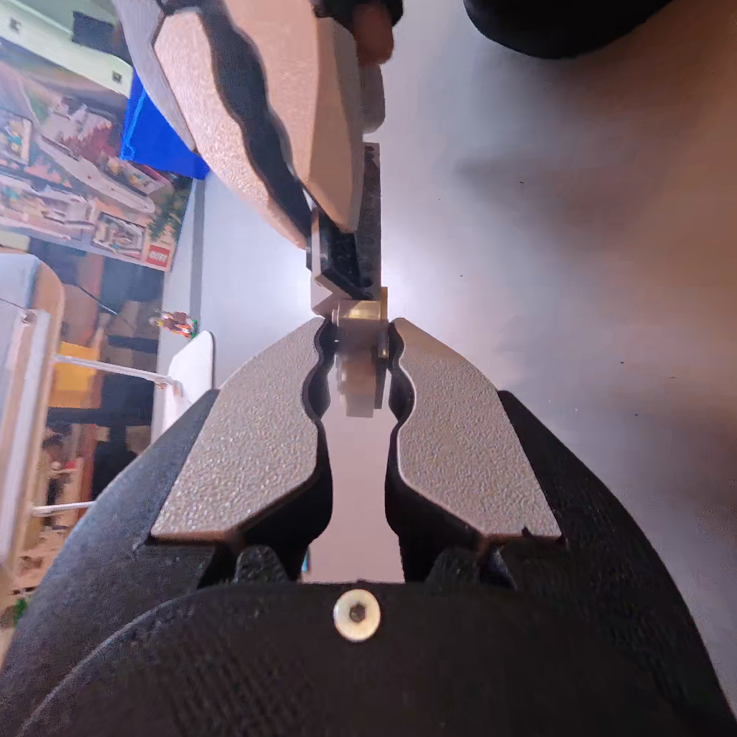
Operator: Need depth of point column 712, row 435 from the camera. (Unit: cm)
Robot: Maybe 11.8 cm.
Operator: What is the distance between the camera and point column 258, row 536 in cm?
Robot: Looks like 6.5 cm.
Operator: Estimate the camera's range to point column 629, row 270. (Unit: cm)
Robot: Roughly 13.8 cm.
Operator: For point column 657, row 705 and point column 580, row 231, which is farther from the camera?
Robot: Looks like point column 580, row 231.
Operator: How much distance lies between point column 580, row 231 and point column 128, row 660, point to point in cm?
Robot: roughly 17.7 cm
